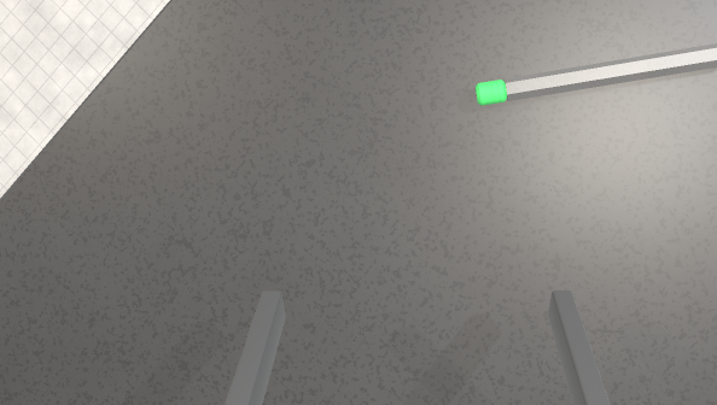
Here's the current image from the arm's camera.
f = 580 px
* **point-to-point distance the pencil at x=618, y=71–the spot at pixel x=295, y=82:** 10cm
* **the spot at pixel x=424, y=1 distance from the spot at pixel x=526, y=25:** 3cm
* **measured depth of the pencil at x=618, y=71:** 17cm
